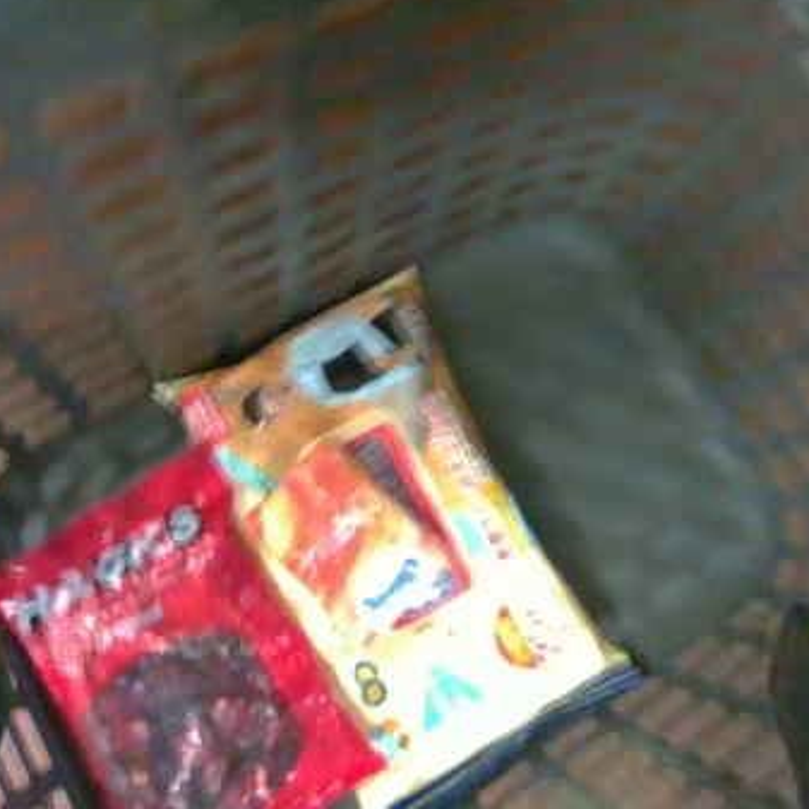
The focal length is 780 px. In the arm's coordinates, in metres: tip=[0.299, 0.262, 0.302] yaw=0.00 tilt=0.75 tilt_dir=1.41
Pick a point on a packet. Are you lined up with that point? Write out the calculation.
Packet: at (210, 723)
Where the gripper would land if it went straight down: (304, 619)
Gap right in the image ≈ -0.037 m
Gap up in the image ≈ -0.042 m
Image right, in the arm's axes = (cos(yaw), sin(yaw)) = (cos(0.00), sin(0.00)) = (1.000, 0.000)
Image up, in the arm's axes = (-sin(yaw), cos(yaw)) = (0.000, 1.000)
Move = gap right · image right + gap up · image up = -0.037 · (1.000, 0.000) + (-0.042) · (0.000, 1.000) = (-0.037, -0.042) m
Goal = tip + move = (0.299, 0.262) + (-0.037, -0.042) = (0.262, 0.220) m
Length of the move = √((-0.037)² + (-0.042)²) = 0.056 m
Lined up (within 0.02 m)? 0.056 ≥ 0.02, so no
